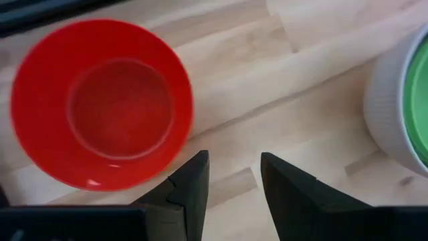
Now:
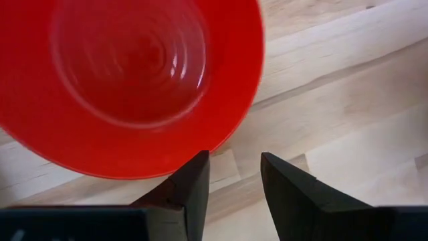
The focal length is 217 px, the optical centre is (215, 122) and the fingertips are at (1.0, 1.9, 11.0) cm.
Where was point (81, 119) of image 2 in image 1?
[74, 148]
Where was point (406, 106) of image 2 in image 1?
[336, 126]
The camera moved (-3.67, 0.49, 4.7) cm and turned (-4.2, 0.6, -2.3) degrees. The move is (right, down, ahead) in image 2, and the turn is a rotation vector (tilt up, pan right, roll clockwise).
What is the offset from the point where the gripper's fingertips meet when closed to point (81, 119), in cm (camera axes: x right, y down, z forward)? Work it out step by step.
In image 1: (74, 148)
Lens distortion: small
Without the rotation = (74, 148) rotated by (4.2, -0.6, 2.3) degrees = (71, 126)
Parallax in x = 71 - 81 = -10 px
Pixels from centre = 71 - 215 = -144 px
Depth = (focal length * move right - pixels from centre * move ahead) / parallax = (217 * (-3.67) - (-144) * 4.7) / (-10) = (-796.39 - (-676.8)) / (-10) = -119.59 / (-10) = 12.0 cm
Right of the camera: about -7.6 cm
Down from the camera: about -0.2 cm
Offset = (right, down, depth) - fingertips = (-7.6, -0.2, 12.0) - (1.0, 1.9, 11.0) = (-8.6, -2.1, 1.0) cm
Between the fingers? no
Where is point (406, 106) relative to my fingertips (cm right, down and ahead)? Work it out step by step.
In image 1: (336, 126)
Lens distortion: small
Without the rotation = (336, 126) rotated by (4.2, -0.6, 2.3) degrees = (333, 115)
Parallax in x = 333 - 406 = -73 px
Pixels from centre = 333 - 215 = 118 px
Depth = (focal length * move right - pixels from centre * move ahead) / parallax = (217 * (-3.67) - 118 * 4.7) / (-73) = (-796.39 - 554.6) / (-73) = -1350.99 / (-73) = 18.5 cm
Right of the camera: about 16.5 cm
Down from the camera: about -1.4 cm
Offset = (right, down, depth) - fingertips = (16.5, -1.4, 18.5) - (1.0, 1.9, 11.0) = (15.5, -3.3, 7.5) cm
Between the fingers? no
